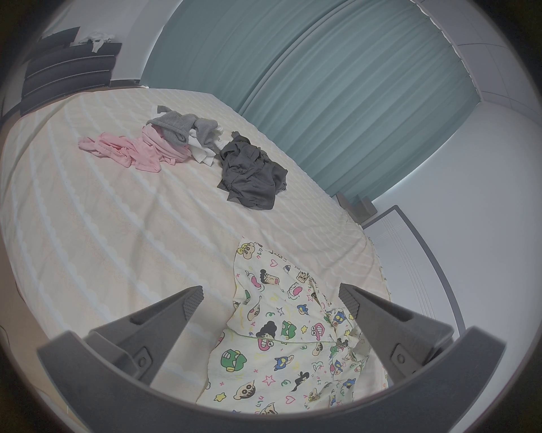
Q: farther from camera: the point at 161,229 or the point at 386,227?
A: The point at 386,227.
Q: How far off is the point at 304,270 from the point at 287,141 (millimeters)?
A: Around 1310 mm.
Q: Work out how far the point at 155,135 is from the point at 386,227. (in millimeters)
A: Around 1643 mm.
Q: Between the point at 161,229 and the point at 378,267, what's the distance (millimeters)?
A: Around 1016 mm.
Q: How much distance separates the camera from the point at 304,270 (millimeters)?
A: Around 458 mm.
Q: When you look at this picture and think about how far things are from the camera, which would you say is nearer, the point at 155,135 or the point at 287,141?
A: The point at 155,135.
